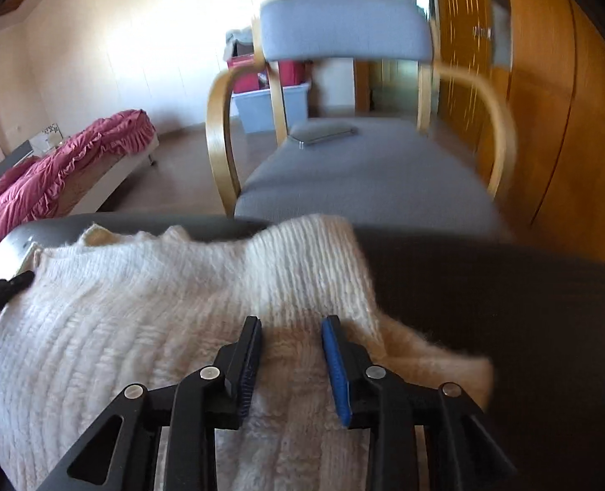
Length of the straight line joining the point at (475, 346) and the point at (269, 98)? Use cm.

It's about 193.8 centimeters.

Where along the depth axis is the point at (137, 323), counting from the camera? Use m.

Approximately 0.120 meters.

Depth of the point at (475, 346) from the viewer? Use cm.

Close to 13.4 centimeters.

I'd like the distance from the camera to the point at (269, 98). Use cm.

Looks like 165.6 centimeters.

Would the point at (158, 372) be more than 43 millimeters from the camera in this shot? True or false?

True

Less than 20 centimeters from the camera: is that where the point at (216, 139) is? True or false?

False

